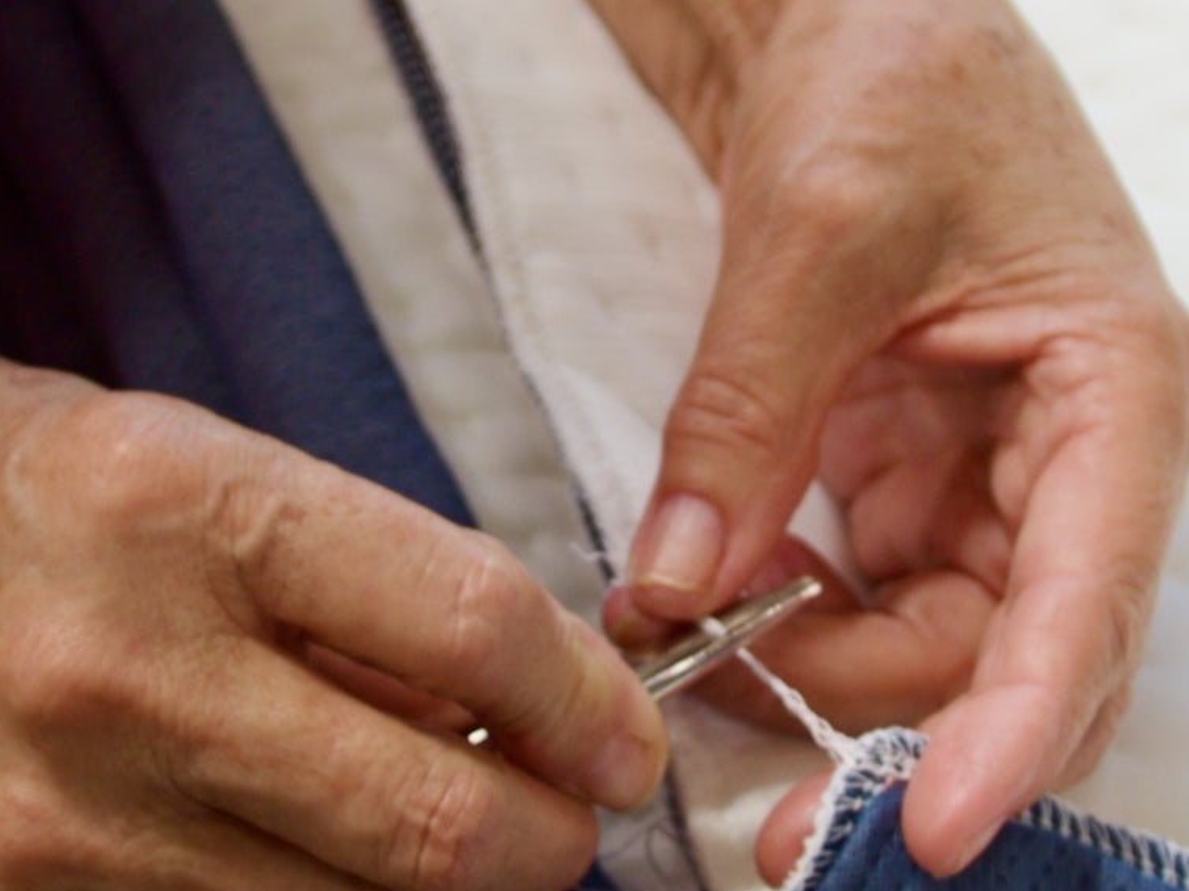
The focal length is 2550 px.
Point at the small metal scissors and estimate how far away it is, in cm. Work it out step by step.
Position in the image: (711, 642)
Edges: (469, 745), (818, 587)
Size in the image = sqrt((818 - 469)^2 + (745 - 587)^2) = 383 px
Real size ≈ 4.8 cm
Distance = focal length * real size / size in the image = 2550 * 4.8 / 383 = 32.0 cm
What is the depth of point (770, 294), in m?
0.339
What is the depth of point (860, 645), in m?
0.346
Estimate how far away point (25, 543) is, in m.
0.283
